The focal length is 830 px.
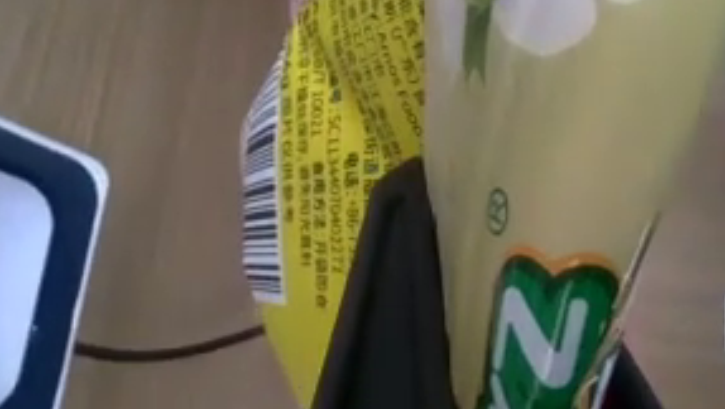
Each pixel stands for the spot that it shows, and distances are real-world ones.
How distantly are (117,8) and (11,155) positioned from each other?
0.449 ft

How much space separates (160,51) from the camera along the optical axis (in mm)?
339

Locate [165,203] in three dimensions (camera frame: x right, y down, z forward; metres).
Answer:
(-0.081, -0.001, 0.337)

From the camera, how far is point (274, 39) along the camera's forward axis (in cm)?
40.6

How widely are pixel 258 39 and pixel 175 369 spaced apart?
6.35 inches

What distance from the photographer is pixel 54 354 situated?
0.669 feet

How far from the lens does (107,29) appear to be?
1.034 feet

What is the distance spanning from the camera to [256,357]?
383 mm

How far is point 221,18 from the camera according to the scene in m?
0.374

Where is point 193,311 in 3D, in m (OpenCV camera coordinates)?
(-0.072, 0.045, 0.346)

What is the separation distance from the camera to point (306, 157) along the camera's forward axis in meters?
0.132

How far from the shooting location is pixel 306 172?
0.131 meters

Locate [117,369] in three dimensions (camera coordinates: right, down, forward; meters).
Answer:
(-0.094, 0.063, 0.311)

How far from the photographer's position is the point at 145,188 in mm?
327
